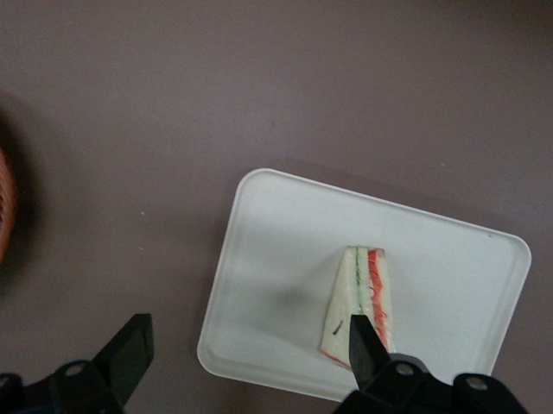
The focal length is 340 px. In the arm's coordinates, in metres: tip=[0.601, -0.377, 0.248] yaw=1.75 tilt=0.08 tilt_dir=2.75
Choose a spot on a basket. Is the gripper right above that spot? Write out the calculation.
Basket: pixel (4, 207)
Spot straight below the gripper: (258, 235)
Offset right in the image ≈ -0.254 m
Offset up in the image ≈ 0.042 m
Image right, in the arm's axes = (cos(yaw), sin(yaw)) = (cos(1.75), sin(1.75)) = (-0.178, 0.984)
Image up, in the arm's axes = (-sin(yaw), cos(yaw)) = (-0.984, -0.178)
Move = offset right · image right + offset up · image up = -0.254 · (-0.178, 0.984) + 0.042 · (-0.984, -0.178) = (0.004, -0.257) m
Target = tip + move = (0.601, -0.377) + (0.004, -0.257) = (0.605, -0.634) m
Distance to move = √(0.004² + (-0.257)²) = 0.257 m
Lined up (within 0.02 m)? 0.257 ≥ 0.02, so no
